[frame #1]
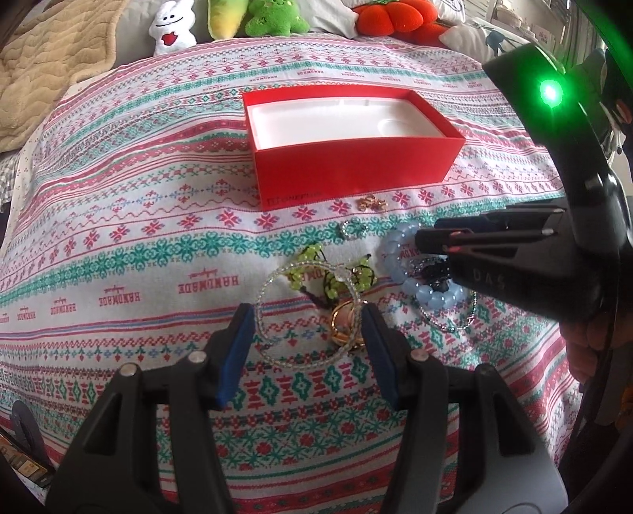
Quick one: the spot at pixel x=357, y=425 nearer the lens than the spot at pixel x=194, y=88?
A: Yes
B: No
A
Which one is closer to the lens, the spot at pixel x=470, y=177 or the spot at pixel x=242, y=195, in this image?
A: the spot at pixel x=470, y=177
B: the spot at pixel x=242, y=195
B
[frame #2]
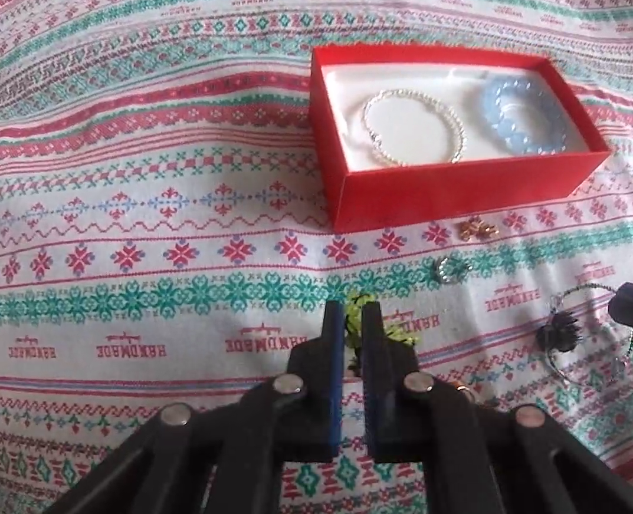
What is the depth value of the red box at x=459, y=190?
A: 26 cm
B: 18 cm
B
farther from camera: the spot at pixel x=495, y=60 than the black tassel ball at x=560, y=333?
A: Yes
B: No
A
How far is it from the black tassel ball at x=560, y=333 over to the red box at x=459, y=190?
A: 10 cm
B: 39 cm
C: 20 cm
A
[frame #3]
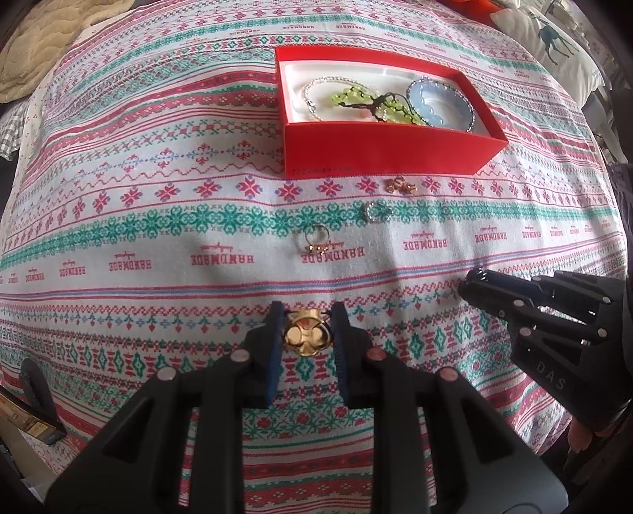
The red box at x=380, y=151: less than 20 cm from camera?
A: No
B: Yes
B
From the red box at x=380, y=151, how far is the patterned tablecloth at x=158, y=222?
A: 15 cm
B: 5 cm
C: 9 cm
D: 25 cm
A
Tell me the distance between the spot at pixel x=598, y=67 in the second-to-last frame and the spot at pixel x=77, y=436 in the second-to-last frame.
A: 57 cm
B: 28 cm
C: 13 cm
A
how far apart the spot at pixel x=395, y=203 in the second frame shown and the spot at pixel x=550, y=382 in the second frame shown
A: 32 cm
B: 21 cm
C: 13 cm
C
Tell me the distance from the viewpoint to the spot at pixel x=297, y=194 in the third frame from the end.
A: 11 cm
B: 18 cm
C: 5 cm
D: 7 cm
B
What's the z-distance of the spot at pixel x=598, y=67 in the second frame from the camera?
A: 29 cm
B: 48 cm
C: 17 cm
A
